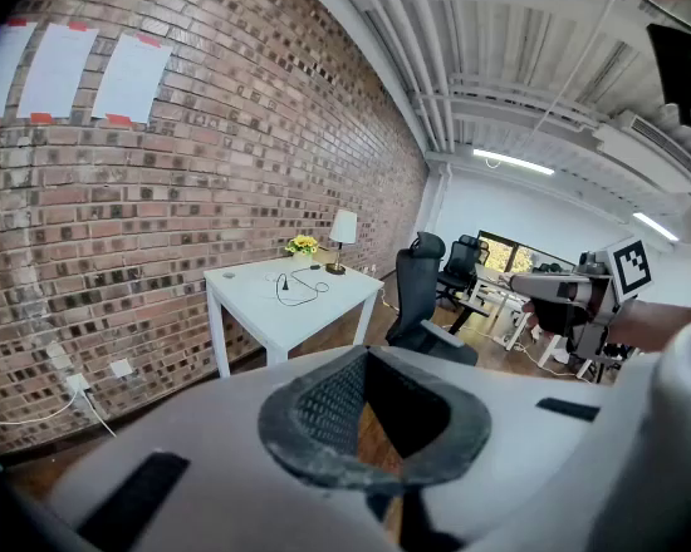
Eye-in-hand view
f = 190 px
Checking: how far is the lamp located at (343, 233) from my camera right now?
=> 41.1 inches
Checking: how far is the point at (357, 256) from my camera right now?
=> 82.3 inches
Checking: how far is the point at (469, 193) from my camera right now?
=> 122.5 inches
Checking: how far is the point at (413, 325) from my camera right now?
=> 48.3 inches
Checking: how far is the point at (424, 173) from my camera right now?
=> 124.4 inches
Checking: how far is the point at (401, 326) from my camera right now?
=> 44.0 inches
